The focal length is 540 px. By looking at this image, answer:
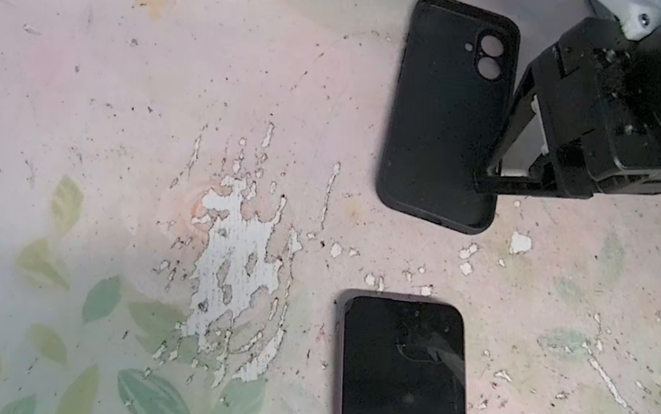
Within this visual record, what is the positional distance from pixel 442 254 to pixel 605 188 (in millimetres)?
105

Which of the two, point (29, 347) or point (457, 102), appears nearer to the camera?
point (29, 347)

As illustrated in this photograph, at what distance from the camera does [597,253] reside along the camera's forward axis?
1.175 feet

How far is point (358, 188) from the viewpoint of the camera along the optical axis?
334 millimetres

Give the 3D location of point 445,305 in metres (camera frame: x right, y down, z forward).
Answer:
(0.064, 0.054, 0.306)

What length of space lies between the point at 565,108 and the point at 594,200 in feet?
0.472

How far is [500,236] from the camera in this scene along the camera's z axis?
1.132ft

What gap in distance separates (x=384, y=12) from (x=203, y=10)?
12.1 centimetres

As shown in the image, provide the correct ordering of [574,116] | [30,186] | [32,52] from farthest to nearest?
[32,52]
[30,186]
[574,116]

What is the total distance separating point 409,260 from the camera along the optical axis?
0.324m

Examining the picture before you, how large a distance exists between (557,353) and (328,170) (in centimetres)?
17.1

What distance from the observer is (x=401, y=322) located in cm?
29.6

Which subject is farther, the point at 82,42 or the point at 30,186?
the point at 82,42

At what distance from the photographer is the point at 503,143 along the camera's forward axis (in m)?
0.318

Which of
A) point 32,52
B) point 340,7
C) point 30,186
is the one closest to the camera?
point 30,186

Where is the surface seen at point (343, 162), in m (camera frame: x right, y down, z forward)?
(0.006, -0.022, 0.338)

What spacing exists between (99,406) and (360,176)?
19.0 centimetres

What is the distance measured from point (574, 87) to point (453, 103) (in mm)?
121

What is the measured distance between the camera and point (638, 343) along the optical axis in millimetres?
340

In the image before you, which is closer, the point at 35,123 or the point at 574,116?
the point at 574,116

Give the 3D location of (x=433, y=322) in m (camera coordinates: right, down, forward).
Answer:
(0.056, 0.062, 0.300)

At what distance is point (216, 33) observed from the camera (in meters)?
0.350

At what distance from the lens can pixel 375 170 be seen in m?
0.341
